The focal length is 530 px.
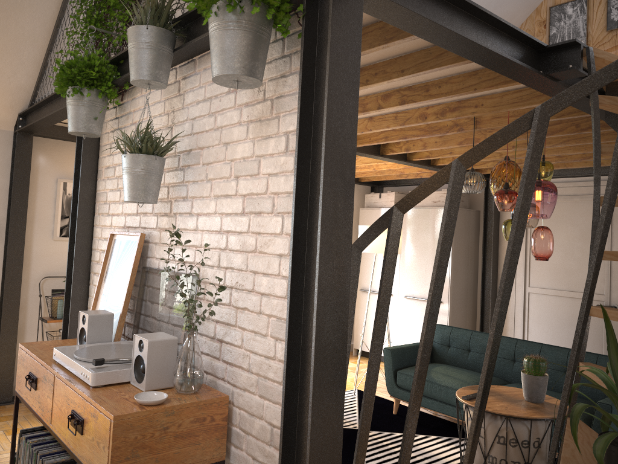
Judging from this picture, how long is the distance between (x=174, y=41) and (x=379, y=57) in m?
1.03

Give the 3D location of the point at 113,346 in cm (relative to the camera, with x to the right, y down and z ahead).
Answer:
(-86, 61, 237)

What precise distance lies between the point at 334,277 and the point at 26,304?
4255mm

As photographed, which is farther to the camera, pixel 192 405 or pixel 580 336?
pixel 192 405

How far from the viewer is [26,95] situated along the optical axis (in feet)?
15.0

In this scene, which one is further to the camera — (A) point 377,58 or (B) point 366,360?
(B) point 366,360

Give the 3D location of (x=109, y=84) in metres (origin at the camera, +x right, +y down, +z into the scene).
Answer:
(-1.10, -0.69, 2.95)

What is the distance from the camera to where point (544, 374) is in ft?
10.9

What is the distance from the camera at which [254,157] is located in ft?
6.59

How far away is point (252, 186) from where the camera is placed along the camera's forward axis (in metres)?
2.00

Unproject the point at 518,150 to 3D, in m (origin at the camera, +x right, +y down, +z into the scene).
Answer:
(1.75, -0.49, 4.47)

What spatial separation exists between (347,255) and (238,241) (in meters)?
0.58

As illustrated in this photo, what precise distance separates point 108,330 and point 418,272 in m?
4.61

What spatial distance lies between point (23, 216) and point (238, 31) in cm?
379

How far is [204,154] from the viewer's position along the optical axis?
2.30 m

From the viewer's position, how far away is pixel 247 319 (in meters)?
1.96

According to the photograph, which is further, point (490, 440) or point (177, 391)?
point (490, 440)

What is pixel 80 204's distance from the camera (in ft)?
10.7

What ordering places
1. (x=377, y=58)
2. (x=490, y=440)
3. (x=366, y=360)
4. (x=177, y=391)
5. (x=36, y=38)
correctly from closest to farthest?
(x=177, y=391), (x=377, y=58), (x=490, y=440), (x=36, y=38), (x=366, y=360)

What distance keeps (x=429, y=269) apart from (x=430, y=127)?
2725mm

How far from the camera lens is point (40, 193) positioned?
494 centimetres

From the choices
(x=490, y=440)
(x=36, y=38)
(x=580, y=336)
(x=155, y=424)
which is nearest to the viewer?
(x=580, y=336)

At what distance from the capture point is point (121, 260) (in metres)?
2.76
